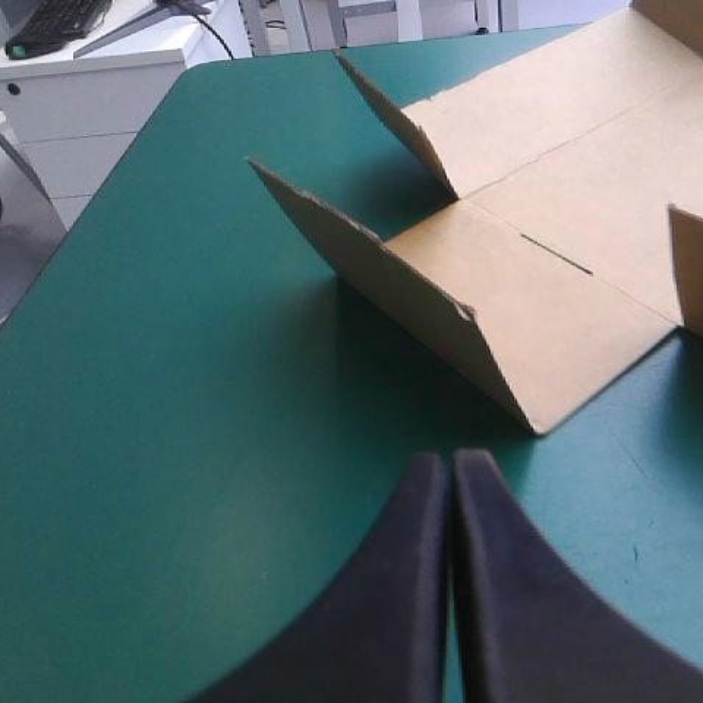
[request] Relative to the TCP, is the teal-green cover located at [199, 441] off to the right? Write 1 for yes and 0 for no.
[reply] 0
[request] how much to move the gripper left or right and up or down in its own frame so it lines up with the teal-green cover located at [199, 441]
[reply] 4.6 inches left, then 4.4 inches down
